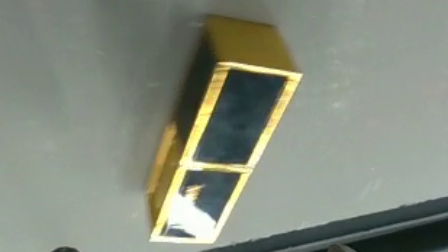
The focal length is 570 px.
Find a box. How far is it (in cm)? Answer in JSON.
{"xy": [242, 77], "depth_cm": 14.8}
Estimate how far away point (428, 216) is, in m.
0.255
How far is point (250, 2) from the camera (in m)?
0.158
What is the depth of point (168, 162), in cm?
17.9
